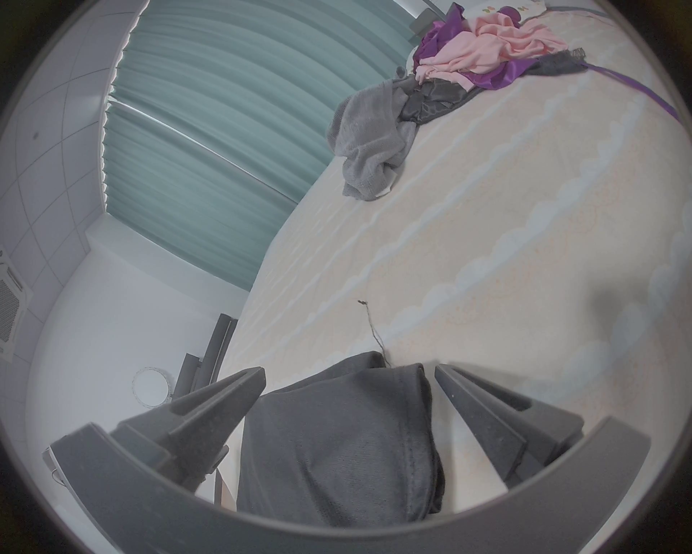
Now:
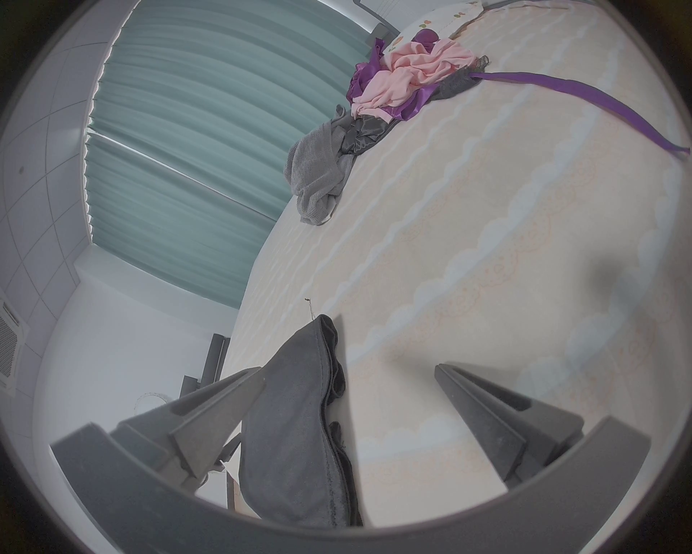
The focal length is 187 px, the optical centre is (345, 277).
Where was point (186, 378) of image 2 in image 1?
[188, 356]
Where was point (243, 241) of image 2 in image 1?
[259, 221]
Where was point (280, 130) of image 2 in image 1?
[311, 106]
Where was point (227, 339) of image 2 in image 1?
[234, 320]
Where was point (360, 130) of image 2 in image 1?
[429, 95]
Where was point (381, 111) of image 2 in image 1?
[459, 76]
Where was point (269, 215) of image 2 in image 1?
[290, 196]
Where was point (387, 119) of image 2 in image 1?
[467, 86]
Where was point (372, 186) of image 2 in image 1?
[466, 153]
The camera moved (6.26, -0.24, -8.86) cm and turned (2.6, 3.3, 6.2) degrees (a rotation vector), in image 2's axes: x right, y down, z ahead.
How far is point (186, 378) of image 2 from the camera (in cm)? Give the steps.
Match in image 1: (188, 356)
Lens distortion: too large to triangulate
Estimated depth ≈ 157.5 cm
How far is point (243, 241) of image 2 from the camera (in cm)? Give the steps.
Match in image 1: (259, 221)
Lens distortion: too large to triangulate
Estimated depth ≈ 175.7 cm
